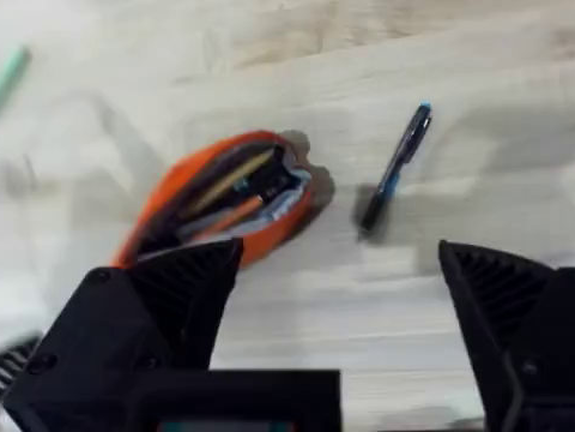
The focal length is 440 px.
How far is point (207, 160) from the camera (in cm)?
35.7
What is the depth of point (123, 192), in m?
0.48
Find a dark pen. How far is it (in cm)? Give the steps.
Pixel: (416, 131)
Opposite edges: (361, 235), (429, 104)
Size in the image = √((429 - 361)² + (235 - 104)²) = 148 px
True size ≈ 13.9 cm
Distance from the camera = focal length · true size / size in the image = 440 · 13.9 / 148 = 41.3 cm
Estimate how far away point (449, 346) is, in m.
0.42
